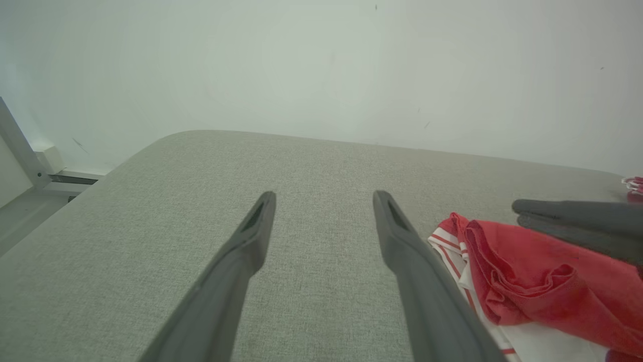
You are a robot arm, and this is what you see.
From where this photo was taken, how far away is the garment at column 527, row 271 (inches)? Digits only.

8.2

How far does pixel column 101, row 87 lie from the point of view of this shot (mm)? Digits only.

611

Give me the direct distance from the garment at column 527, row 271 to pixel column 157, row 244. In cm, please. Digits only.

35.5

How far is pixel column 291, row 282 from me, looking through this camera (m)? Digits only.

0.222

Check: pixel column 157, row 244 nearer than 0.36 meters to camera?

Yes.

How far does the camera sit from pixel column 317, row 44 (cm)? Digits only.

54.3

